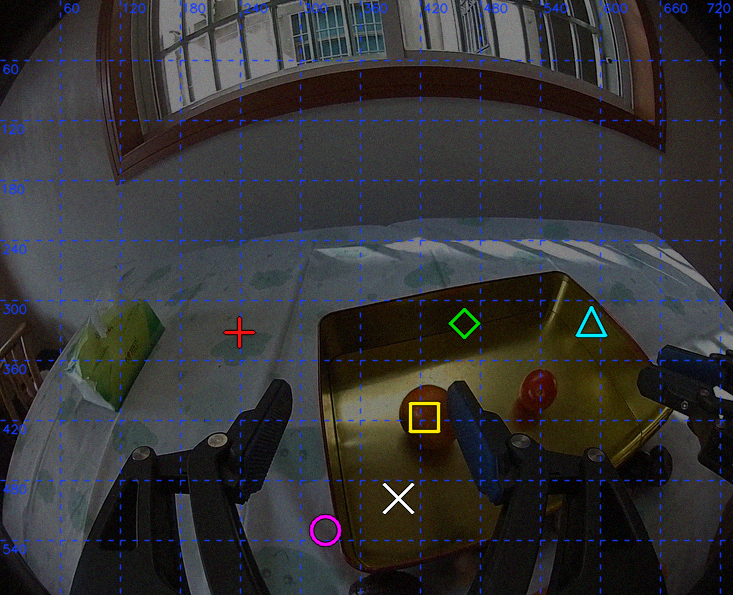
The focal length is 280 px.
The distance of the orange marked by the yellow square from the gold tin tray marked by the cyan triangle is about 18 centimetres.
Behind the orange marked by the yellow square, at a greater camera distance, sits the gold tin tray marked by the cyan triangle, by 4 centimetres.
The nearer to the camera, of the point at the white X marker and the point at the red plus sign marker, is the point at the white X marker.
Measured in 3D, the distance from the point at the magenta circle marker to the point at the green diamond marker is 20 centimetres.
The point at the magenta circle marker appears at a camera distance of 13 centimetres.
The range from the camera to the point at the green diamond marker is 25 centimetres.
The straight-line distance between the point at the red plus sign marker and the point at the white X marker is 23 centimetres.
